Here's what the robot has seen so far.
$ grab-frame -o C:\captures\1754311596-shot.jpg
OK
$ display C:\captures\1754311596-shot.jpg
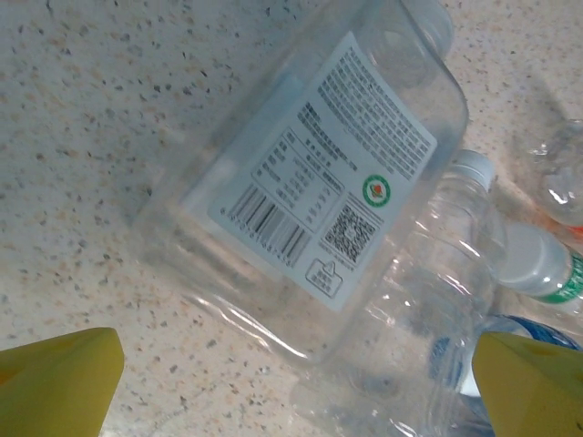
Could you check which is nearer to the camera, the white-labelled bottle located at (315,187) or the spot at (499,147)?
The white-labelled bottle located at (315,187)
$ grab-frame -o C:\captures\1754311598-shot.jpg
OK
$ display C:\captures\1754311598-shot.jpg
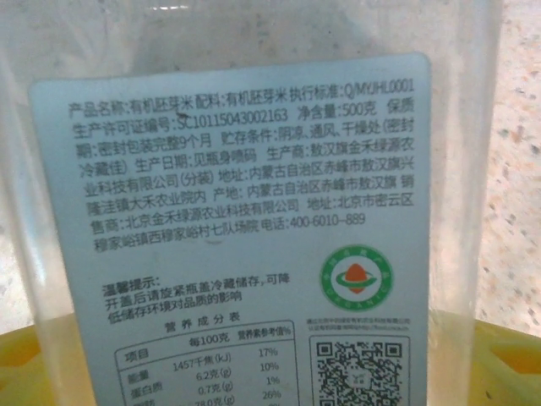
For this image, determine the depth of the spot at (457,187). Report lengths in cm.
Approx. 12.1 cm
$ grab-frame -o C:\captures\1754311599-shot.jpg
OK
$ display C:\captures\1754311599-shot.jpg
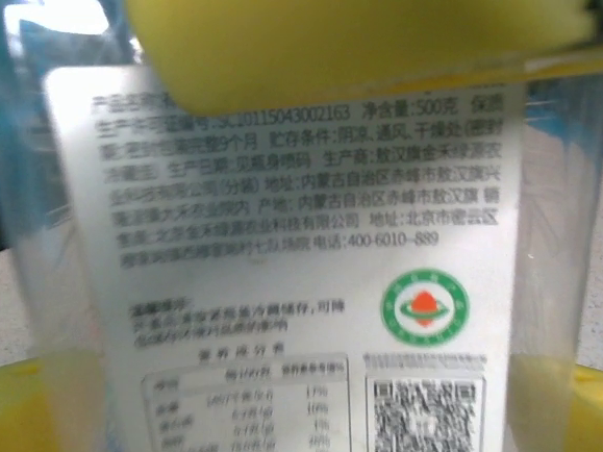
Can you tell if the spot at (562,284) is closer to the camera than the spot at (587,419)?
No
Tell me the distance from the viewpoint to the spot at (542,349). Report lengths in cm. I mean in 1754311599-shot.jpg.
Approx. 37.2 cm
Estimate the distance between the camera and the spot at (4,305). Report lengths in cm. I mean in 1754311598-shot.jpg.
Approx. 11.6 cm
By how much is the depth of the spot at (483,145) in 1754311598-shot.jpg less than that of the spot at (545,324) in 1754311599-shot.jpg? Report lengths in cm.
26.6 cm
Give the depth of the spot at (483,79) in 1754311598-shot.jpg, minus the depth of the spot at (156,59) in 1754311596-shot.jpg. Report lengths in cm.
-3.4 cm
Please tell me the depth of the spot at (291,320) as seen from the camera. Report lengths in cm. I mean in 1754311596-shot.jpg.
Approx. 12.0 cm
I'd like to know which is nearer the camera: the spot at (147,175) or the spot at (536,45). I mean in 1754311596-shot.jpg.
The spot at (147,175)
